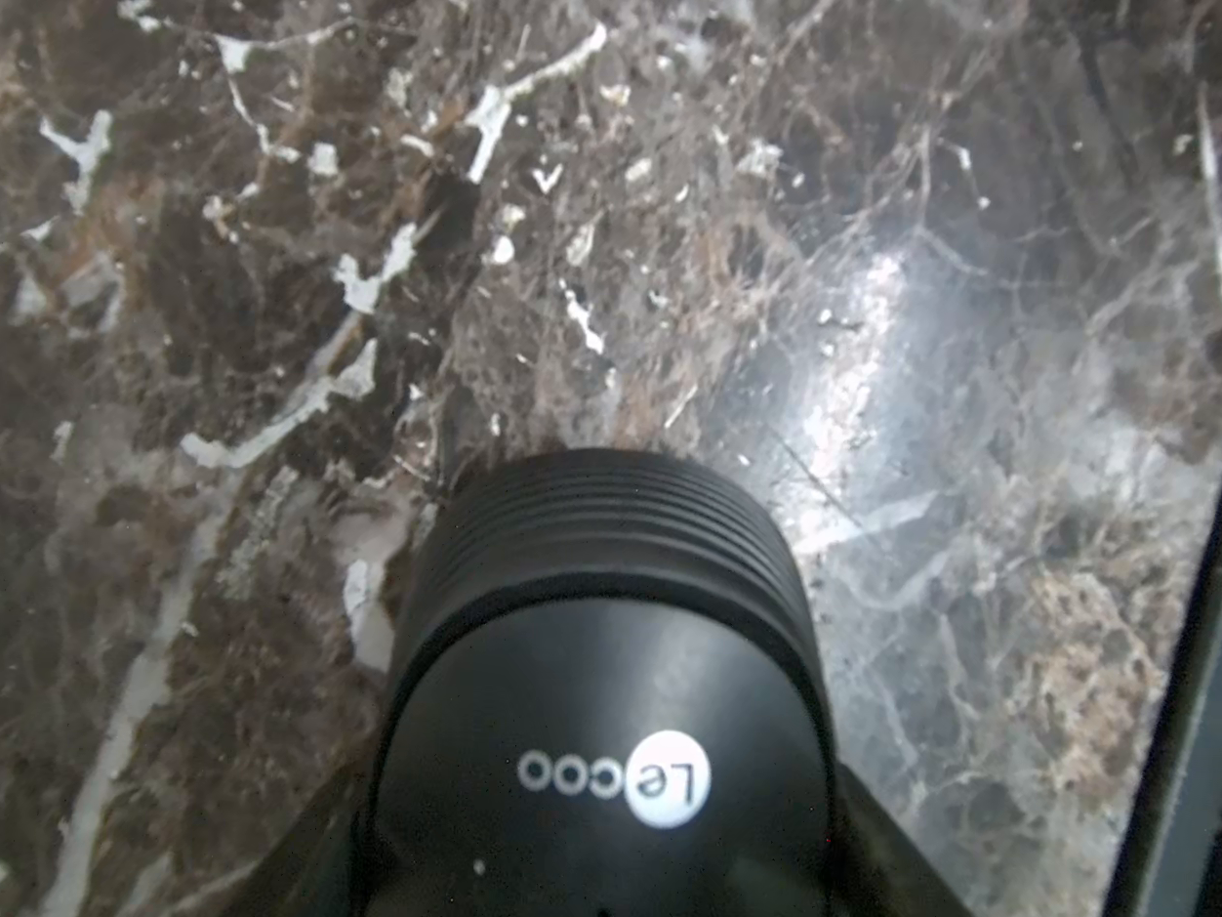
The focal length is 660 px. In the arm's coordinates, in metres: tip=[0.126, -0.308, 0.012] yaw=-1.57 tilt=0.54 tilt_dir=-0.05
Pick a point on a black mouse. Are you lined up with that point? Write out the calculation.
Black mouse: at (599, 633)
Going straight down, the gripper lands at: (591, 798)
Gap right in the image ≈ 0.000 m
Gap up in the image ≈ 0.028 m
Image right, in the arm's axes = (cos(yaw), sin(yaw)) = (cos(-1.57), sin(-1.57)) = (0.001, -1.000)
Image up, in the arm's axes = (-sin(yaw), cos(yaw)) = (1.000, 0.001)
Move = gap right · image right + gap up · image up = 0.000 · (0.001, -1.000) + 0.028 · (1.000, 0.001) = (0.028, 0.000) m
Goal = tip + move = (0.126, -0.308) + (0.028, 0.000) = (0.154, -0.308) m
Distance to move = √(0.028² + 0.000²) = 0.028 m
Lined up (within 0.02 m)? 0.028 ≥ 0.02, so no
